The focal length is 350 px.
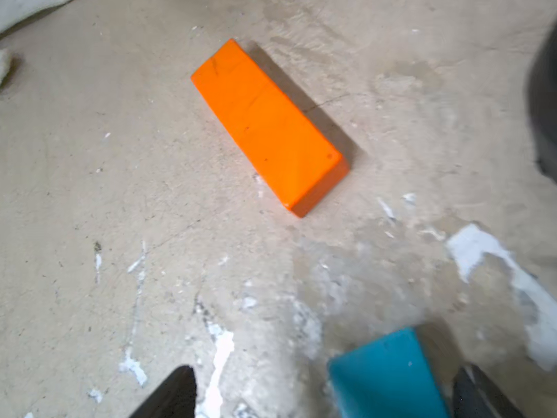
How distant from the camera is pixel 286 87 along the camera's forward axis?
6.61 inches

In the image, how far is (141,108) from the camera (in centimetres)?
20.7

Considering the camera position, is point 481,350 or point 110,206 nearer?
point 481,350

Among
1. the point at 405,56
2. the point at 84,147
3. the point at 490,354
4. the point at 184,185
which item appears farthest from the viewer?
the point at 84,147

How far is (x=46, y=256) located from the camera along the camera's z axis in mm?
202

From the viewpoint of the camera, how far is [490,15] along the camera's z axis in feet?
0.439

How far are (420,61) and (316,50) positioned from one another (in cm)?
5.2

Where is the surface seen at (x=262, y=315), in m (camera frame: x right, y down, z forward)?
(-0.005, 0.038, 0.140)

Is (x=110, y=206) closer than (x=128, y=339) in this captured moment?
No

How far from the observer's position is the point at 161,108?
0.200 m

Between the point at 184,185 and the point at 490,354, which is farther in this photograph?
the point at 184,185

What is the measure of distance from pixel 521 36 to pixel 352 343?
0.425ft

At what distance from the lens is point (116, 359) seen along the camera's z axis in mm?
164

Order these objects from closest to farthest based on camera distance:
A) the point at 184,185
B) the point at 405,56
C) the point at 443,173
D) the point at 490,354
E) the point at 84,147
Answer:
the point at 490,354
the point at 443,173
the point at 405,56
the point at 184,185
the point at 84,147

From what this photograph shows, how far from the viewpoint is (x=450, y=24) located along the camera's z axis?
14.0 cm

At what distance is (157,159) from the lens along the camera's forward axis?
0.189m

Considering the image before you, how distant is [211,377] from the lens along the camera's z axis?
0.467 feet

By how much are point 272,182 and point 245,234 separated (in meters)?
0.028

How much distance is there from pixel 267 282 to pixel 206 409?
0.048m

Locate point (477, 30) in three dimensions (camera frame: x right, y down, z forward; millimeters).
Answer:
(84, -71, 134)

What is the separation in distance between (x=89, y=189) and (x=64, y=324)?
6.5 cm

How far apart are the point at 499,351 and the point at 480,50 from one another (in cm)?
10.7

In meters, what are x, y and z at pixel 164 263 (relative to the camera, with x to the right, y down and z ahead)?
(-0.050, 0.022, 0.168)
